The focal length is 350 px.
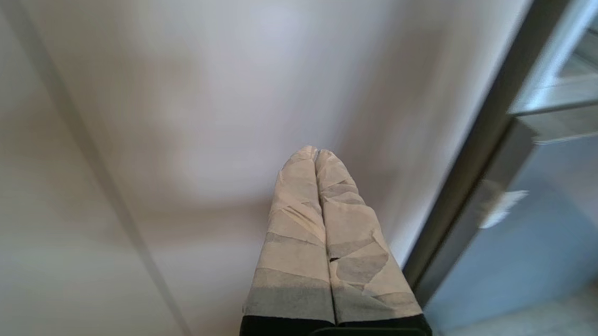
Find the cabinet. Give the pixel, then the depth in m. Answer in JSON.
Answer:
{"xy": [157, 117], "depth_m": 0.378}

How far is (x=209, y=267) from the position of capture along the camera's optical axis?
62.1cm

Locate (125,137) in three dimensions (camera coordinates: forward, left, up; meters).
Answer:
(0.384, 0.196, 0.035)

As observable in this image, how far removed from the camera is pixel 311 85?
0.412 metres

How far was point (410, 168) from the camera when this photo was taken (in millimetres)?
587

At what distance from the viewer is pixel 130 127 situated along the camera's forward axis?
0.377m

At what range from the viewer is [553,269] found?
934mm

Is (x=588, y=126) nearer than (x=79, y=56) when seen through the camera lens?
No

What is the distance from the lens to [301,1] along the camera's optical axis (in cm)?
34.0

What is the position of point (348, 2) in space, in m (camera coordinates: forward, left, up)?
(0.355, -0.050, 0.166)

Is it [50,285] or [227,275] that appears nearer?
[50,285]

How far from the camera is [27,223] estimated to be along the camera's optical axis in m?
0.425

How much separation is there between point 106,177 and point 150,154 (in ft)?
0.209

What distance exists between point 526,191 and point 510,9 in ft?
0.950

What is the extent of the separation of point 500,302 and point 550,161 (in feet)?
2.240

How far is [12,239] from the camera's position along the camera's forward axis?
436 mm

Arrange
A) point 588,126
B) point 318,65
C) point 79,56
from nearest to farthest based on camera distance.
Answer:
point 79,56, point 318,65, point 588,126

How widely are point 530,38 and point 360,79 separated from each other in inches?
9.33
